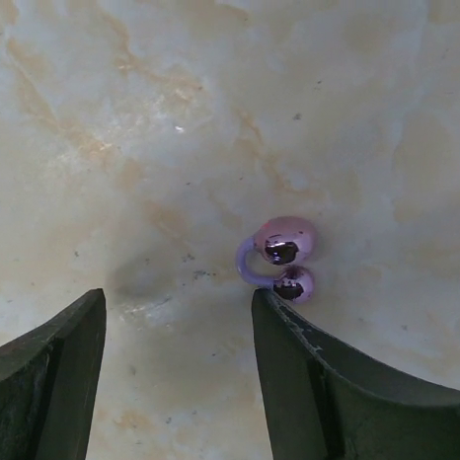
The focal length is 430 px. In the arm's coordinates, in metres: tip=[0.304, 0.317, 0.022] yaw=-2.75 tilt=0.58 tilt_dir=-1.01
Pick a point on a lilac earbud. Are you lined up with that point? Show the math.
Lilac earbud: pixel (283, 259)
Spot straight below the gripper: (181, 291)
Gap right in the picture ~ 0.035 m
Gap up in the picture ~ 0.016 m
Picture right, in the arm's axes = (cos(yaw), sin(yaw)) = (cos(-2.75), sin(-2.75)) = (-0.924, -0.382)
Picture up, in the arm's axes = (-sin(yaw), cos(yaw)) = (0.382, -0.924)
Move = gap right * picture right + gap up * picture up = 0.035 * (-0.924, -0.382) + 0.016 * (0.382, -0.924) = (-0.026, -0.028) m
Target = tip + move = (0.304, 0.317) + (-0.026, -0.028) = (0.278, 0.289) m
Distance to move = sqrt((-0.026)**2 + (-0.028)**2) = 0.038 m
Lined up (within 0.02 m)? 0.038 >= 0.02, so no
